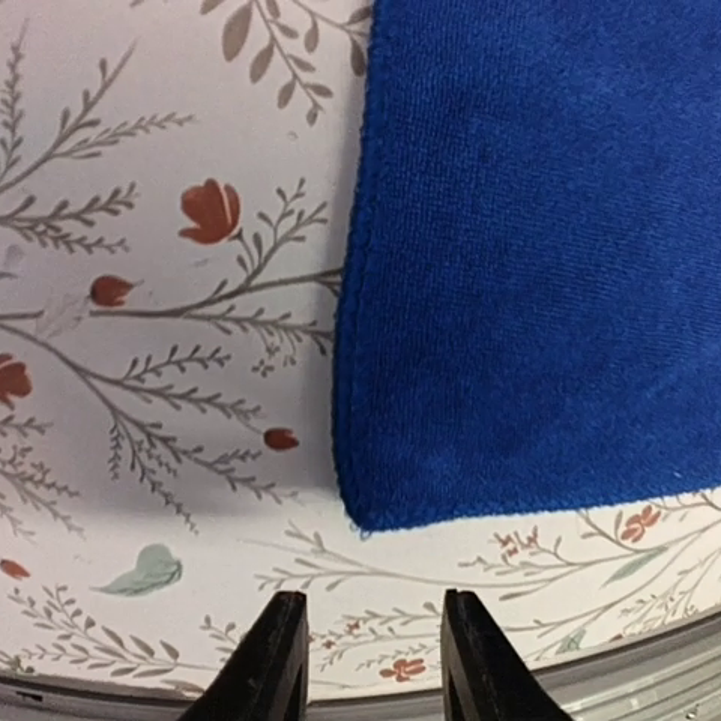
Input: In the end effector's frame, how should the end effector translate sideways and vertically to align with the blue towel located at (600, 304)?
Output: The gripper should go 5.3 centimetres right and 4.9 centimetres up.
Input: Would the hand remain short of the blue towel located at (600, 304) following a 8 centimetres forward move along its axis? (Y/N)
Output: N
